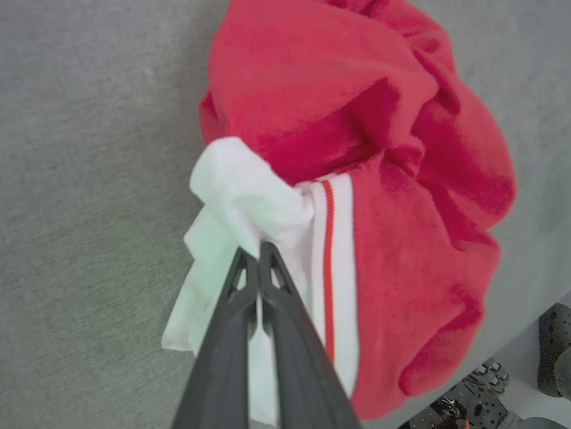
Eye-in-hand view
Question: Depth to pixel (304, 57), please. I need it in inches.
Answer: Approximately 4.4 in.

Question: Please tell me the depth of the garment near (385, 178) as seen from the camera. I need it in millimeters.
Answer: Its depth is about 129 mm.

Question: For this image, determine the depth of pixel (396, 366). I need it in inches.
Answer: That's 5.0 in.

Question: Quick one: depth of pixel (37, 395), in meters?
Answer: Looks like 0.122 m.

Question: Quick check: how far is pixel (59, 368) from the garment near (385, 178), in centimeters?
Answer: Around 17.0 cm.

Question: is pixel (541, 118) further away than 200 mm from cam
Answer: Yep.

